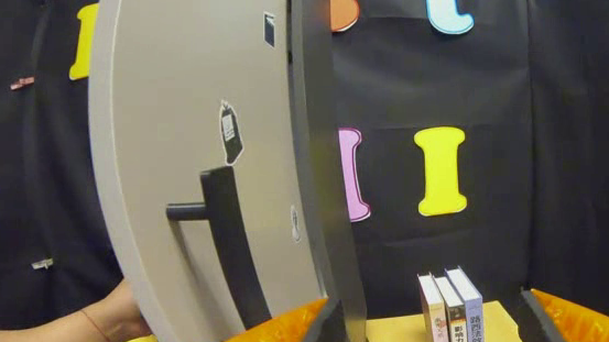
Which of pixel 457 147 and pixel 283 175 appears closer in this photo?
pixel 283 175

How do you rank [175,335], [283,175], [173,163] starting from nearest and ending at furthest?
[175,335], [173,163], [283,175]

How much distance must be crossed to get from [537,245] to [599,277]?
0.309 m

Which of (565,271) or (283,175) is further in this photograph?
(565,271)

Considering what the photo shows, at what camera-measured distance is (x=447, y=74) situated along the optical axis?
0.998m

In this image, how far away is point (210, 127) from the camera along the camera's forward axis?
0.763ft

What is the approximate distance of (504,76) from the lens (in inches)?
38.53

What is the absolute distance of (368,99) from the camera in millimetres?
1032

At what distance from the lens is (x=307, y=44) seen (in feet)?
1.572

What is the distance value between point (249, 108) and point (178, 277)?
0.190 metres

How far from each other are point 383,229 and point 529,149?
58.0 centimetres

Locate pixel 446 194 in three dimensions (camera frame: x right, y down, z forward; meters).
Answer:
(0.443, 0.089, 1.047)

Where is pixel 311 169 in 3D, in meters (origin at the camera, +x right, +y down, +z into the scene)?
(0.008, -0.001, 0.463)

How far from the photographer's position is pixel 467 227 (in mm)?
1053

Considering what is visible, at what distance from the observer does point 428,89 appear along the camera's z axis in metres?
1.010

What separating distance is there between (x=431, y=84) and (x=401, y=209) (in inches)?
18.04

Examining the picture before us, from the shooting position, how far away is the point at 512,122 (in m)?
0.995

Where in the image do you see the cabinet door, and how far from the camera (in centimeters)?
(185, 99), 19.9 centimeters
